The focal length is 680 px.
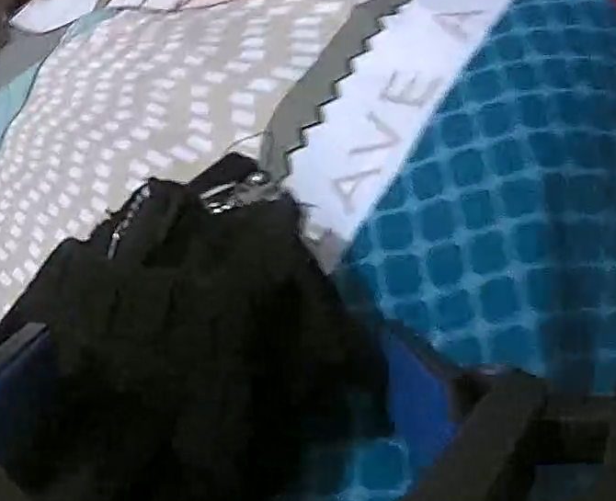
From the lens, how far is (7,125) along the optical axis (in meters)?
0.505

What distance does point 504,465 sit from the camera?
73 millimetres

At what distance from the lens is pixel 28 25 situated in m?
0.709

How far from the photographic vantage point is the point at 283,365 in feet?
0.476

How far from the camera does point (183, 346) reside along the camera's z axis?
13.9 centimetres

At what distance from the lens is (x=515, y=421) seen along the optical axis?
0.083m

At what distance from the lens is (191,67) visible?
347 millimetres

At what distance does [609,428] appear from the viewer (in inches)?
3.29
